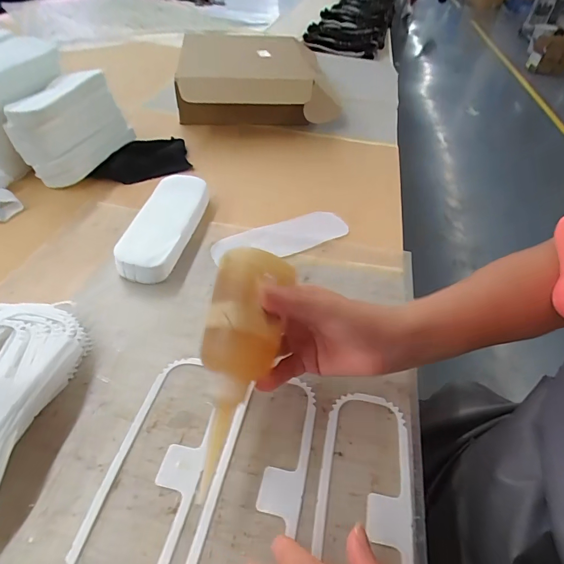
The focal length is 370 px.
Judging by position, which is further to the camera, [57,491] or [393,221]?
[393,221]

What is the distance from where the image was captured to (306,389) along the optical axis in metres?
0.347

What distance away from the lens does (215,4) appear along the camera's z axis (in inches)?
61.50

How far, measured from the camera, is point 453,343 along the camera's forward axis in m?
0.333

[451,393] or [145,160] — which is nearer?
[451,393]

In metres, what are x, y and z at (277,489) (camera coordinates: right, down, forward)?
(-0.004, 0.159, 0.288)

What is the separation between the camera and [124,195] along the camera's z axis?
547mm

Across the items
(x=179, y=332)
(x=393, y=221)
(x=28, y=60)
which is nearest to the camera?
(x=179, y=332)

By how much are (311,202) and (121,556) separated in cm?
83.2

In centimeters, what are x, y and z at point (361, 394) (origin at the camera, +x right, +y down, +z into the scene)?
(7.4, 10.4, 34.5)

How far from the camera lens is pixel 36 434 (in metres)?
0.309

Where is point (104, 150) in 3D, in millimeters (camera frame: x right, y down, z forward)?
(-280, -208, 590)

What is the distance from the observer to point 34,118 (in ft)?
1.619

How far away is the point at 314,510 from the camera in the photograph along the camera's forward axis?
10.92 inches

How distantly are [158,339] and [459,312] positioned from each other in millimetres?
288

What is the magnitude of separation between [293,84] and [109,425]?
0.638 m

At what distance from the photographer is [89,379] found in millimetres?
345

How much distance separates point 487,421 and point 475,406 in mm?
27

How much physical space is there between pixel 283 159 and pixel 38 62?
444 mm

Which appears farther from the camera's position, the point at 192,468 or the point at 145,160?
the point at 145,160

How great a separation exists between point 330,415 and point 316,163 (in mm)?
636

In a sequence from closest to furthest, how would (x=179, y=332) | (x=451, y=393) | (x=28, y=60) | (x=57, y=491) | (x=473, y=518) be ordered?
(x=57, y=491)
(x=473, y=518)
(x=179, y=332)
(x=451, y=393)
(x=28, y=60)

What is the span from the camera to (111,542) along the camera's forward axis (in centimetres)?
26.0
